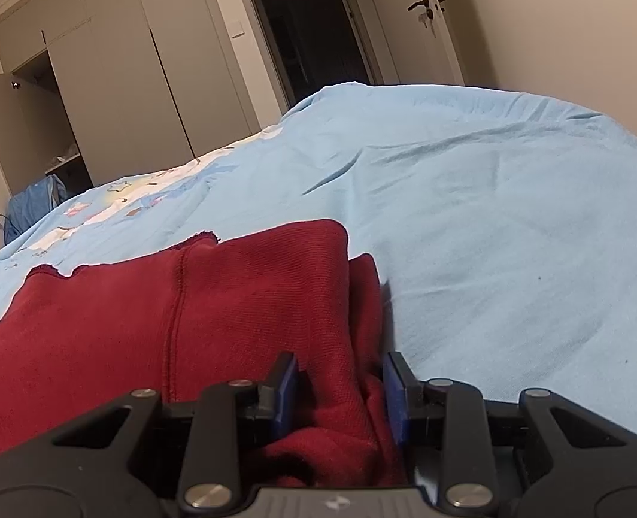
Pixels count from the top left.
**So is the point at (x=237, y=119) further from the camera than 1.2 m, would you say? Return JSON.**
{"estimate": true}

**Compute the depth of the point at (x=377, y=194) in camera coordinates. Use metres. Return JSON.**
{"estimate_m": 0.33}

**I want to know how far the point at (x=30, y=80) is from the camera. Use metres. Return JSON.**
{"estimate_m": 3.00}

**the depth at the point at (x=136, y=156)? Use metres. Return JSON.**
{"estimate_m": 2.96}

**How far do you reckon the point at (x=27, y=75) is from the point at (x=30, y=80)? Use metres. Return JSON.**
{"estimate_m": 0.08}

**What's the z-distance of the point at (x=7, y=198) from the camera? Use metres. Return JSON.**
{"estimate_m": 2.63}

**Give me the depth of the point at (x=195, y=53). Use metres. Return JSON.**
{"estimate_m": 2.74}

